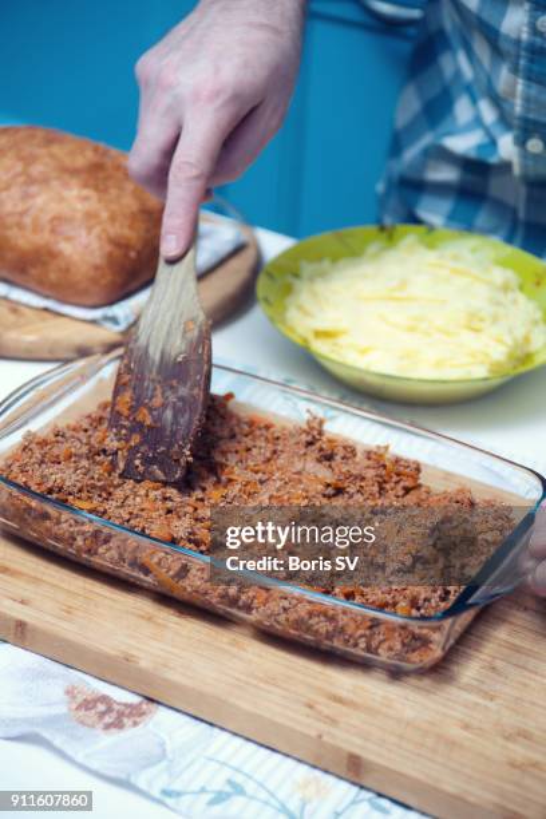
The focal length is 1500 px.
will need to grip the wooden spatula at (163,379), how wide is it I'd say 5.5 cm.
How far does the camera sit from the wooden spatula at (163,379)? Approximately 88.5 cm.
